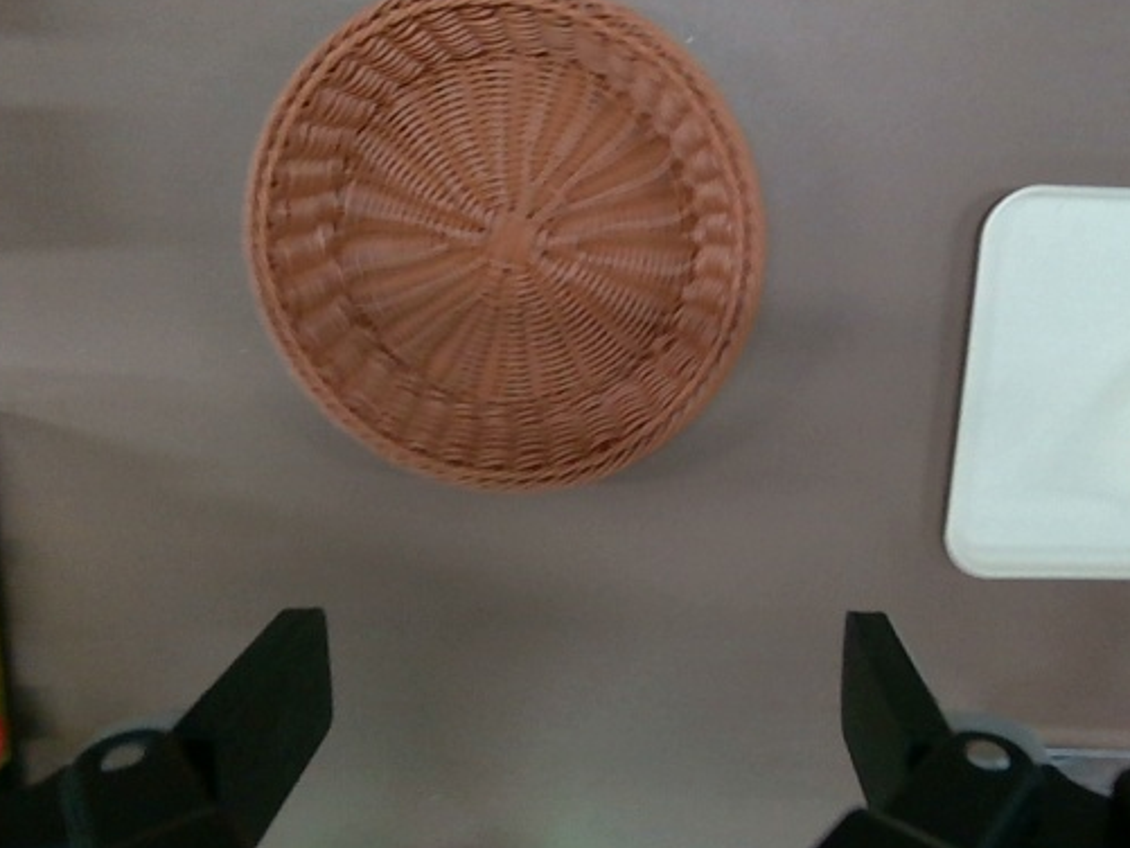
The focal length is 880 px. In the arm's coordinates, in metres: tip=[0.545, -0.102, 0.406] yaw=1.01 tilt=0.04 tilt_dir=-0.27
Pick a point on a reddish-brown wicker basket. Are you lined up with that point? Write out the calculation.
Reddish-brown wicker basket: pixel (506, 231)
Going straight down, the gripper lands at: (626, 299)
Error right in the image ≈ -0.072 m
Error up in the image ≈ 0.043 m
Image right, in the arm's axes = (cos(yaw), sin(yaw)) = (cos(1.01), sin(1.01)) = (0.532, 0.847)
Image up, in the arm's axes = (-sin(yaw), cos(yaw)) = (-0.847, 0.532)
Move = error right × image right + error up × image up = -0.072 × (0.532, 0.847) + 0.043 × (-0.847, 0.532) = (-0.075, -0.038) m
New position = tip + move = (0.545, -0.102) + (-0.075, -0.038) = (0.470, -0.140) m
Distance to move = √((-0.075)² + (-0.038)²) = 0.084 m
Lined up (within 0.02 m)? 0.084 ≥ 0.02, so no
